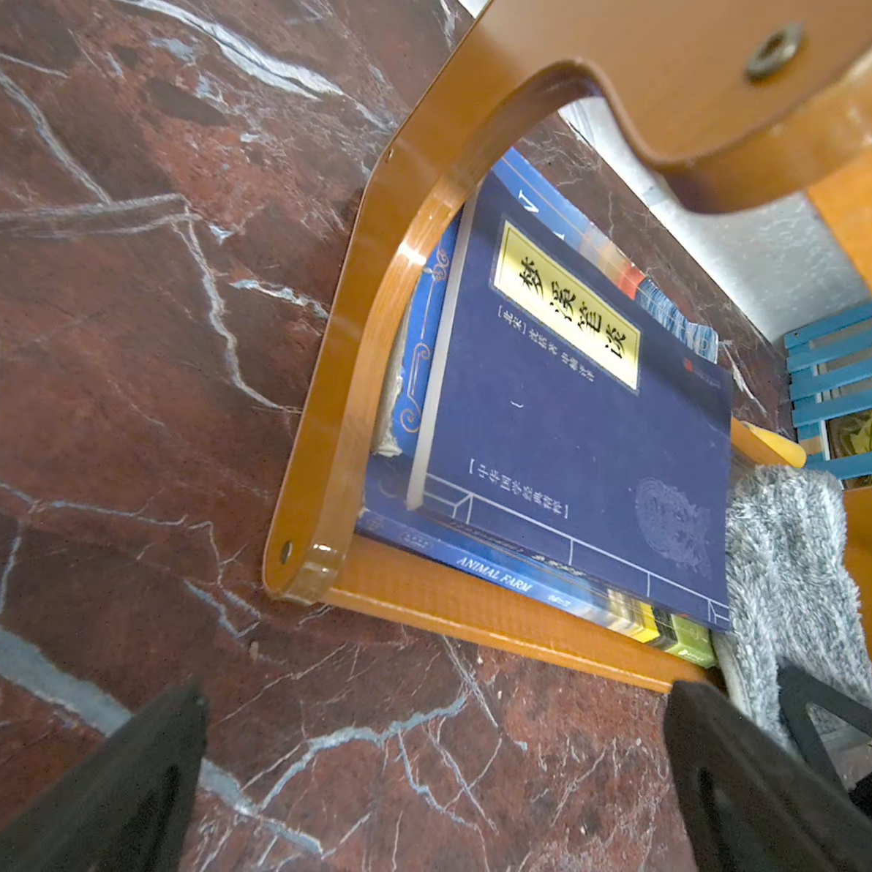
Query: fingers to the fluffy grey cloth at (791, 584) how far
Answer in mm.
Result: 256
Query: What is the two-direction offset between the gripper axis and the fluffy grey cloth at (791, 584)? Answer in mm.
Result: 191 right, 99 down
